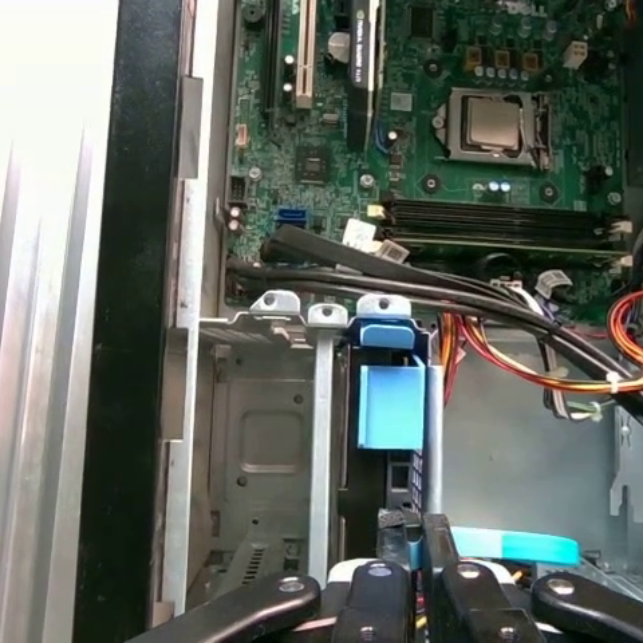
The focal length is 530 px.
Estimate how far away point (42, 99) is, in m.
0.318
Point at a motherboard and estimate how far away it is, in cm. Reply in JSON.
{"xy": [453, 123], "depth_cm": 32.1}
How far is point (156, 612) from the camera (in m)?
0.143
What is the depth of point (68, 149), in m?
0.317
